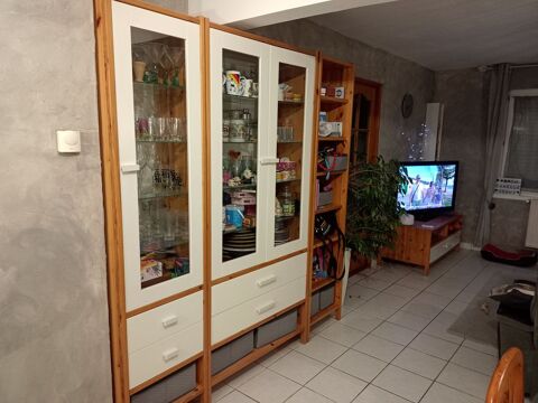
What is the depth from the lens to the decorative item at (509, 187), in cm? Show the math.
Opposite edges: (495, 185), (521, 186)
Physical size parallel to the image plane ≈ 32.6 cm
Size in the image = √((521 − 495)² + (186 − 185)²) = 26 px
Focal length ≈ 420 px
Depth = focal length × physical size ÷ size in the image = 420 × 32.6 ÷ 26 = 526.6 cm
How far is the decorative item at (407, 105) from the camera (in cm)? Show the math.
Opposite edges: (408, 92), (405, 118)
Physical size parallel to the image plane ≈ 32.4 cm
Size in the image = √((408 − 405)² + (118 − 92)²) = 26 px
Depth = focal length × physical size ÷ size in the image = 420 × 32.4 ÷ 26 = 523.4 cm
